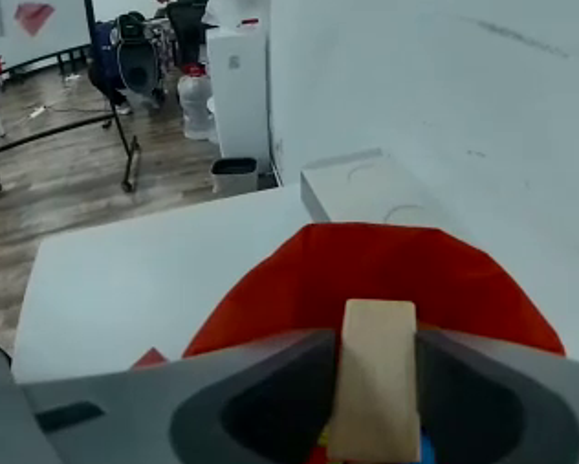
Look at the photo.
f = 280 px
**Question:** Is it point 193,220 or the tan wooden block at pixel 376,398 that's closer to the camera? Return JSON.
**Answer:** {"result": "tan wooden block at pixel 376,398"}

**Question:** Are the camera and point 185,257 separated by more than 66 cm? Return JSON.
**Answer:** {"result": false}

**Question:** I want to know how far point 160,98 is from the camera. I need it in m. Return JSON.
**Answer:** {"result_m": 2.490}

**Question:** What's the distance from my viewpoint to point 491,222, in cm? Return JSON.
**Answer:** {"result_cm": 24.0}

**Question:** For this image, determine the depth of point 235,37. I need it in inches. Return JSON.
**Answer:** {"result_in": 44.7}

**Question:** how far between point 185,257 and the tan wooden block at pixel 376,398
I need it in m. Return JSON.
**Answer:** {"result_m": 0.343}

